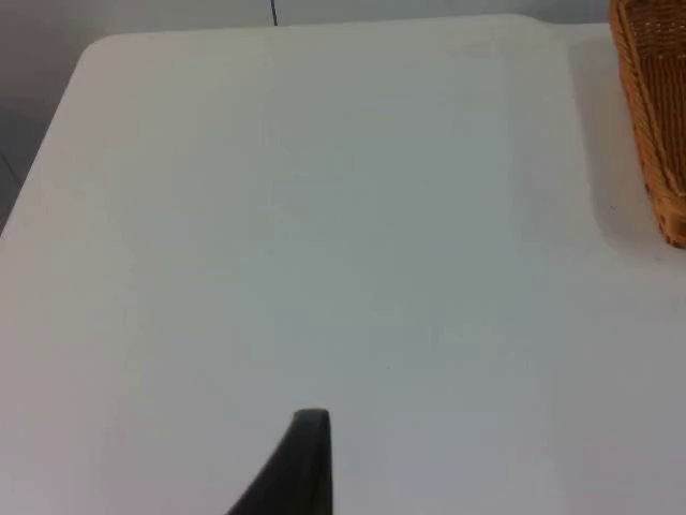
**Depth-wise, the point at (654,457) or the point at (502,49): which comes first? Reply in plain English.**
Closer: the point at (654,457)

